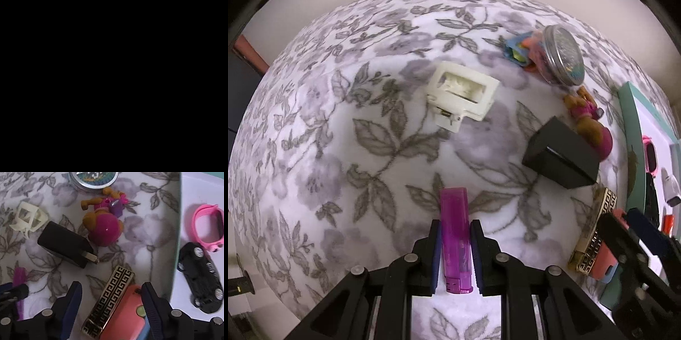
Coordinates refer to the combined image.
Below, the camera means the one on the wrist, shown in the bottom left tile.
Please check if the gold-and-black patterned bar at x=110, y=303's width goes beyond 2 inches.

No

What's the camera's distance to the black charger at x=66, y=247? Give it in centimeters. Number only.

14.1

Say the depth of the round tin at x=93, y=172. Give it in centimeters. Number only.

18.2

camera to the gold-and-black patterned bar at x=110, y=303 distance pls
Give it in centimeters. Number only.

13.5

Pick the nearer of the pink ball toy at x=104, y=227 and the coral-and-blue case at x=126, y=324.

coral-and-blue case

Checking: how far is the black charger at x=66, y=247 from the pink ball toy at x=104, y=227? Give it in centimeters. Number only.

4.3

